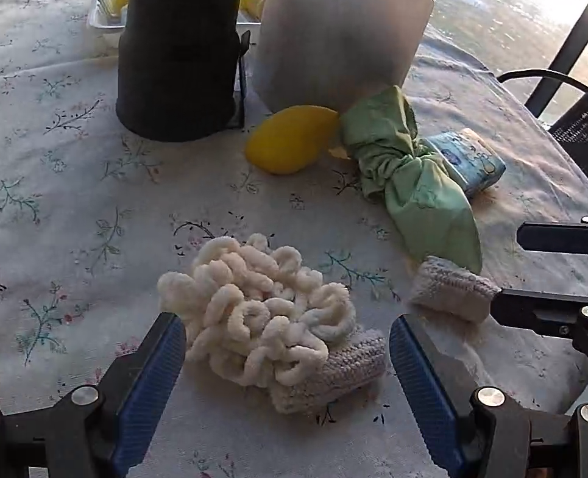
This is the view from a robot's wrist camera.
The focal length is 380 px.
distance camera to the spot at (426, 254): 21 cm
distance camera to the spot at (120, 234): 18 cm
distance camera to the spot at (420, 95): 36 cm
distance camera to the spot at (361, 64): 23 cm
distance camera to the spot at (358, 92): 25 cm
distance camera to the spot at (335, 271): 21 cm
